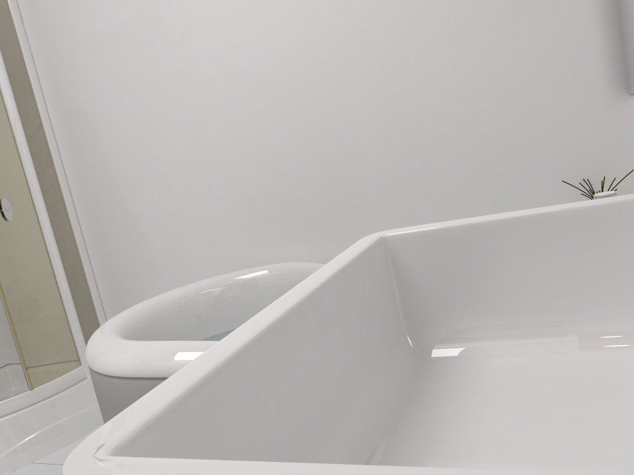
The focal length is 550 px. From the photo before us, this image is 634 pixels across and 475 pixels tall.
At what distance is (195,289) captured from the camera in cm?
226

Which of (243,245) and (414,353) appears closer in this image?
(414,353)

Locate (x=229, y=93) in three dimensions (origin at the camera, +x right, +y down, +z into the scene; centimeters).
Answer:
(-38, -62, 236)

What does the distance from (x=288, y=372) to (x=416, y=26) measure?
179 centimetres

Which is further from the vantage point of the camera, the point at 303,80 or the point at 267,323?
the point at 303,80

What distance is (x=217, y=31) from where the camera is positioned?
7.59ft

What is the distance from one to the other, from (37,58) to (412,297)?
2600 millimetres

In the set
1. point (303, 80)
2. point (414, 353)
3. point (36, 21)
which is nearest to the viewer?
point (414, 353)

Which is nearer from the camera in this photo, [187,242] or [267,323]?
[267,323]

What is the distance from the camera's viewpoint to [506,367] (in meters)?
0.75

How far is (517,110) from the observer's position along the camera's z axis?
194cm

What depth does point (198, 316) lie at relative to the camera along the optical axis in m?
2.23

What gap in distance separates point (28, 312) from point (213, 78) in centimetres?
135

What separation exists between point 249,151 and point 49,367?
1.37 metres

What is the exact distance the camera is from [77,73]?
104 inches

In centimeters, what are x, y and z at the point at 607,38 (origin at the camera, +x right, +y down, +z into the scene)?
(95, -65, 179)

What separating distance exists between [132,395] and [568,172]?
1.59 metres

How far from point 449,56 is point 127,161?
1.56 meters

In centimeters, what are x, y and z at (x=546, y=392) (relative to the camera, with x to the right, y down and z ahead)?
(28, 19, 66)

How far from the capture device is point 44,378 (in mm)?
2531

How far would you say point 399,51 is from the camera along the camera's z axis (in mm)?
2052

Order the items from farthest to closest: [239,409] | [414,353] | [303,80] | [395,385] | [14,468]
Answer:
[14,468]
[303,80]
[414,353]
[395,385]
[239,409]

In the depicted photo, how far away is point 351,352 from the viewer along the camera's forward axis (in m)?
0.67
